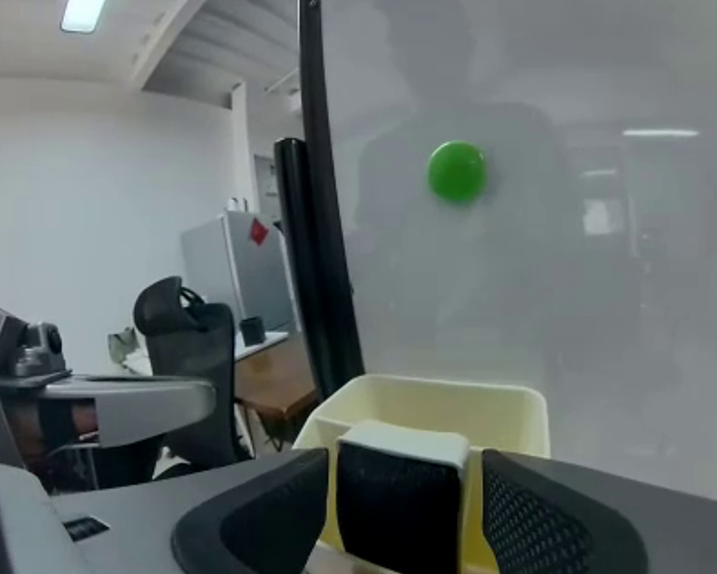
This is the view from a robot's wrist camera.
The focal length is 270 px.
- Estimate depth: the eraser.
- 8cm
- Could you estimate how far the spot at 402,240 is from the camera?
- 17cm
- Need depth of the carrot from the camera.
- I can't tell, because I don't see any carrot.
